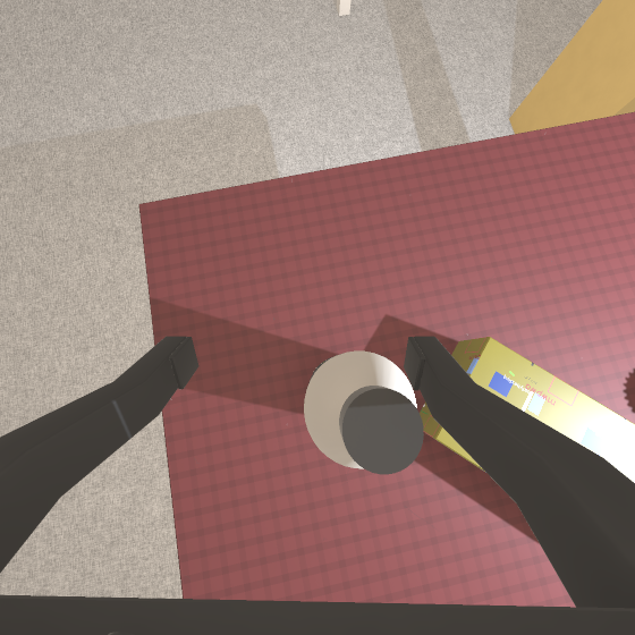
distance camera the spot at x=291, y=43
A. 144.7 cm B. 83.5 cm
A. 144.7 cm

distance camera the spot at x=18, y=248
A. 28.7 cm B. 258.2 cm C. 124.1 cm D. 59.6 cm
C. 124.1 cm

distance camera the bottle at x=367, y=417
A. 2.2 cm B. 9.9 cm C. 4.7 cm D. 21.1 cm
B. 9.9 cm

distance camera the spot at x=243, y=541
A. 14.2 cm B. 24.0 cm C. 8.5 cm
B. 24.0 cm

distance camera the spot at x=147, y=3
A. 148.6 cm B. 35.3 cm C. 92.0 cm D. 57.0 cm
A. 148.6 cm

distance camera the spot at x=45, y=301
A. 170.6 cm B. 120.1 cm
B. 120.1 cm

